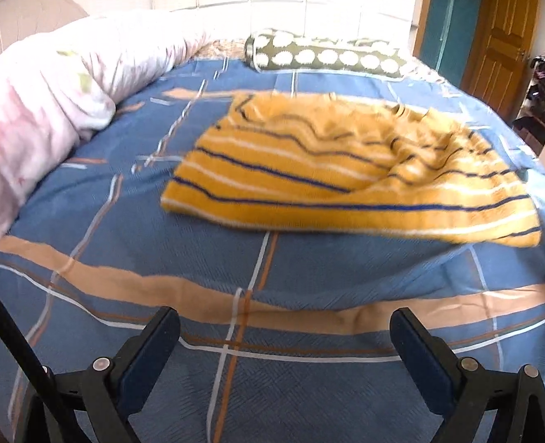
How far away from the viewer does the mustard-yellow knit sweater located at (328, 178) sit? Answer in a sentence.

The estimated depth of the mustard-yellow knit sweater located at (328, 178) from the camera is 22.2 cm.

I'm trying to figure out if the blue plaid bedsheet located at (287, 392) or the spot at pixel (371, 70) is closer to the camera. Which? Answer in a sentence.

Looking at the blue plaid bedsheet located at (287, 392) and the spot at pixel (371, 70), what sits nearer the lens is the blue plaid bedsheet located at (287, 392).

Estimate the camera's range to the spot at pixel (189, 123). Answer in a sentence.

The estimated depth of the spot at pixel (189, 123) from the camera is 34.6 cm.

